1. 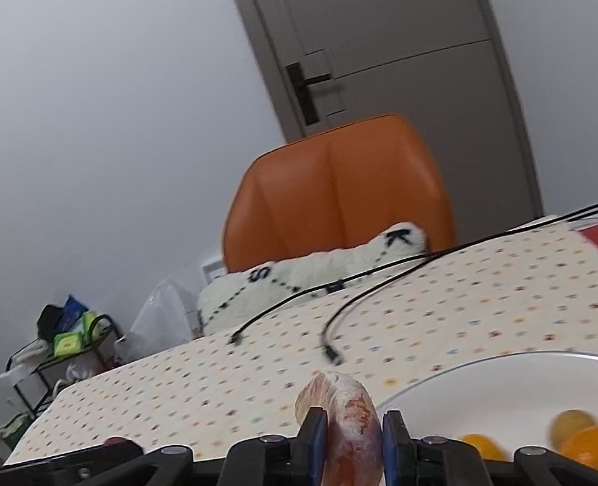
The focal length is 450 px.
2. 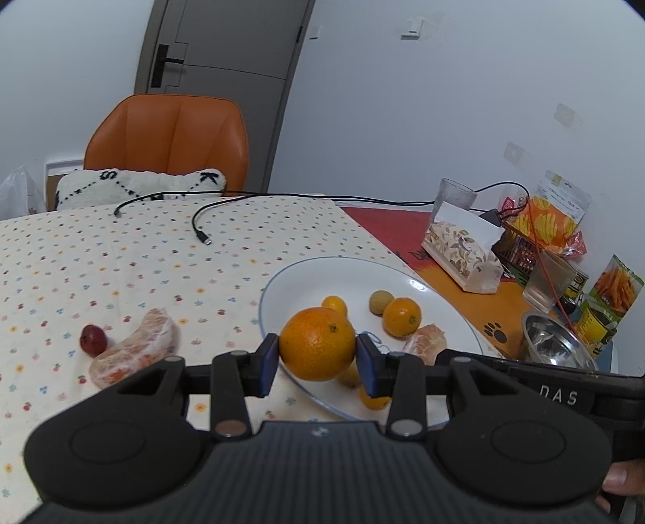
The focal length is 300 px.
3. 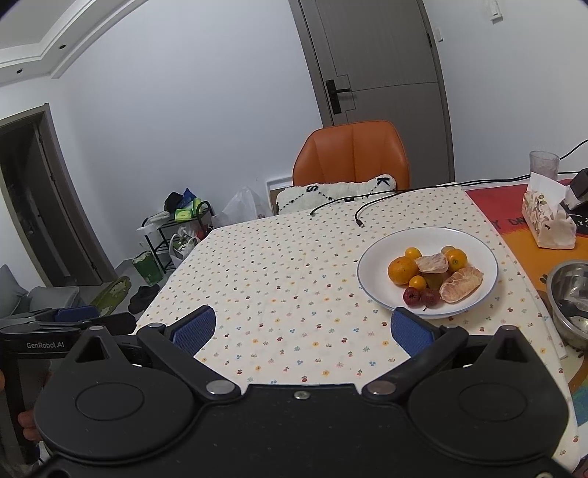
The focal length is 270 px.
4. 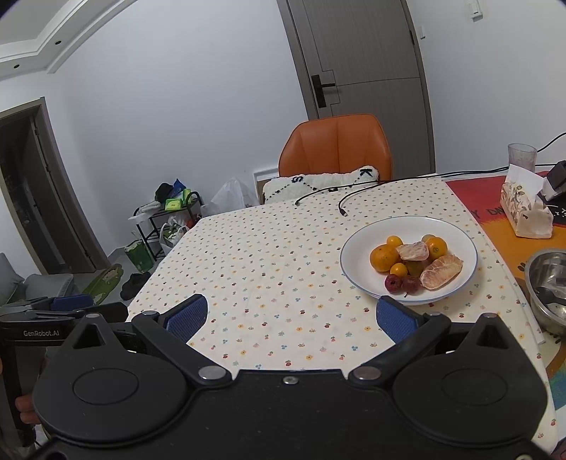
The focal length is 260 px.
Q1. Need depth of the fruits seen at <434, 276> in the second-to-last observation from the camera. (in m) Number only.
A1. 0.34

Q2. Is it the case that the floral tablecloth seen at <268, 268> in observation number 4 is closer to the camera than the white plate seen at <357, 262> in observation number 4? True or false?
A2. false

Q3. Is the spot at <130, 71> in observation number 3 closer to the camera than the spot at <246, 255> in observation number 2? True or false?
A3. false

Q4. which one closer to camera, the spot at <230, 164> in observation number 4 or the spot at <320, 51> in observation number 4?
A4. spot at <320, 51> in observation number 4

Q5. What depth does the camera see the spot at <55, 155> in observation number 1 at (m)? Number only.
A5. 1.74

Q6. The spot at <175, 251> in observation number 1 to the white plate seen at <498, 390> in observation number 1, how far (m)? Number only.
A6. 1.72

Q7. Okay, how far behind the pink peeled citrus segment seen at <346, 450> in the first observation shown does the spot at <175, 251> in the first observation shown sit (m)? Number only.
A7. 1.72

